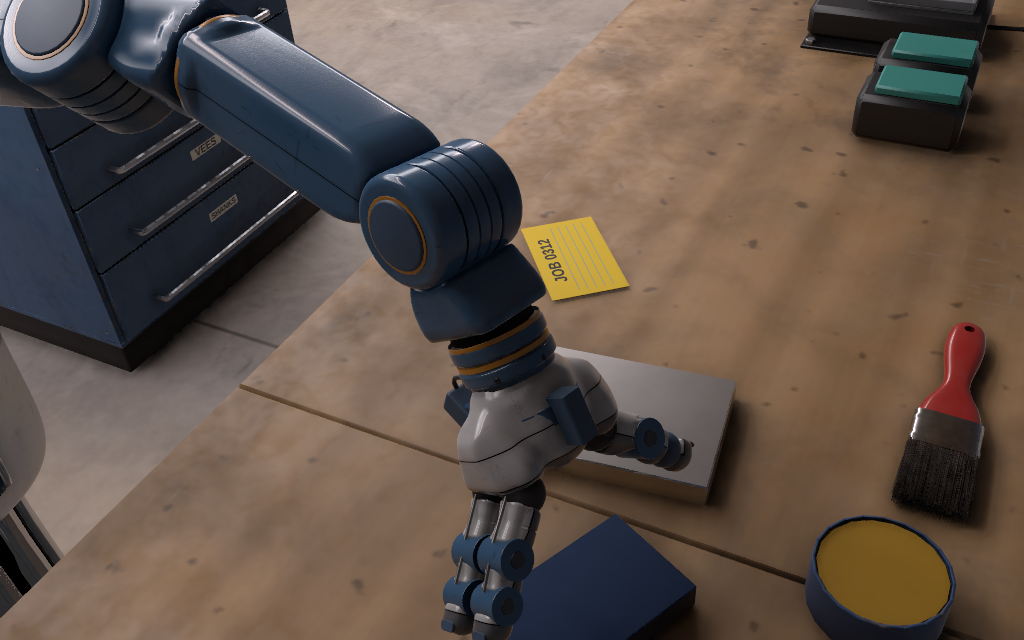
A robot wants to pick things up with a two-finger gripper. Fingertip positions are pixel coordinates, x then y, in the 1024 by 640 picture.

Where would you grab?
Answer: [[906, 401], [994, 424]]

